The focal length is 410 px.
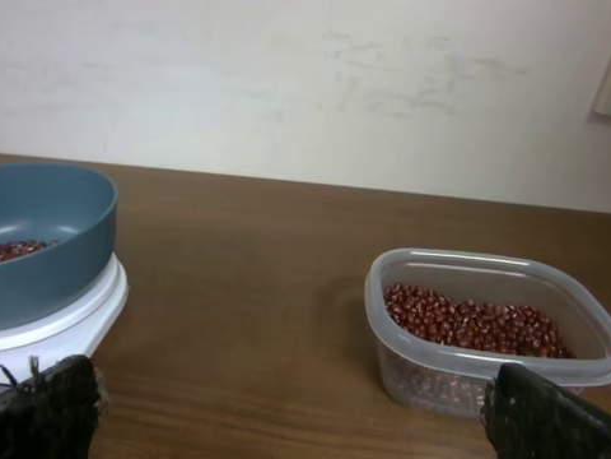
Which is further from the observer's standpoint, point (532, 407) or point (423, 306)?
point (423, 306)

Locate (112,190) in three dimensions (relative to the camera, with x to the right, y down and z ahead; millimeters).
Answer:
(-153, -31, 324)

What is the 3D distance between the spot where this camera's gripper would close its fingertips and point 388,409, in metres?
0.23

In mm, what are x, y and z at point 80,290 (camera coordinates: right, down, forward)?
(-163, 44, 296)

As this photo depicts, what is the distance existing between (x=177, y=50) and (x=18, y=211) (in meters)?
0.31

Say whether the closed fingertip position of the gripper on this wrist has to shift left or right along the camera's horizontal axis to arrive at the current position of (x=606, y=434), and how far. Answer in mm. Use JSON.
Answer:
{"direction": "right", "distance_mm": 48}

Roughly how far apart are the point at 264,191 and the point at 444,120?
0.27 m

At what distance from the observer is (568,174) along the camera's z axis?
587 millimetres

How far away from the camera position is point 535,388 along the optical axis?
0.264 ft

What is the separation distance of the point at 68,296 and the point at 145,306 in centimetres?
8.4

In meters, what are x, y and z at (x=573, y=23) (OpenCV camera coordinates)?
(0.323, -0.248, 0.499)

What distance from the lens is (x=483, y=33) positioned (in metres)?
0.51

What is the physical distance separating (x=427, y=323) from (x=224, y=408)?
0.16 m

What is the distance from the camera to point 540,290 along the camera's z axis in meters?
0.32

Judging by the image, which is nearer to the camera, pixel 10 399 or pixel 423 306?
pixel 10 399

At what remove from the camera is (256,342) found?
0.34m

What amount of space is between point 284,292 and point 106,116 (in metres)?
0.41

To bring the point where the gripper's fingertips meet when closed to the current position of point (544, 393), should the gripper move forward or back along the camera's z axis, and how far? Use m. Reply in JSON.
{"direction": "back", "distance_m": 0.017}

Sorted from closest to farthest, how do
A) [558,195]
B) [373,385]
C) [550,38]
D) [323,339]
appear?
1. [373,385]
2. [323,339]
3. [550,38]
4. [558,195]

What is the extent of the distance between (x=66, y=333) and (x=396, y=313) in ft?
0.79

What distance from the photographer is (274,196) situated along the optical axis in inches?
22.78

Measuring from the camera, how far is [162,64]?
1.849ft

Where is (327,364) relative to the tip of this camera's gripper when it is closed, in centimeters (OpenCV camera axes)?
(1.9, 7.0, 22.8)

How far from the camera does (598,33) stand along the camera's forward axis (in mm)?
502

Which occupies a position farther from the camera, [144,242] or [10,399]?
[144,242]

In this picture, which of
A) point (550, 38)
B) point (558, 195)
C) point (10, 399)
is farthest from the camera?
point (558, 195)

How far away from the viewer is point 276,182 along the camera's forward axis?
0.62m
